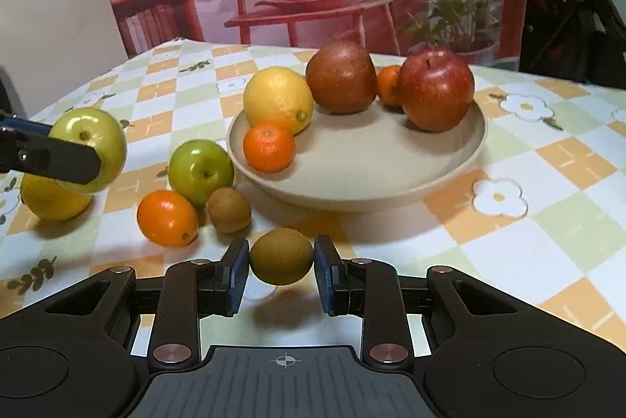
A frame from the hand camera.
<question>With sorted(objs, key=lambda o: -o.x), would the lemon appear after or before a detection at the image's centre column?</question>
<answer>after</answer>
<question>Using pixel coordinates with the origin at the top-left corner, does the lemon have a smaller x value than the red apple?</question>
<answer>yes</answer>
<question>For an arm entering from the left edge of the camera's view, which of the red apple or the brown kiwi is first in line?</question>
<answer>the brown kiwi</answer>
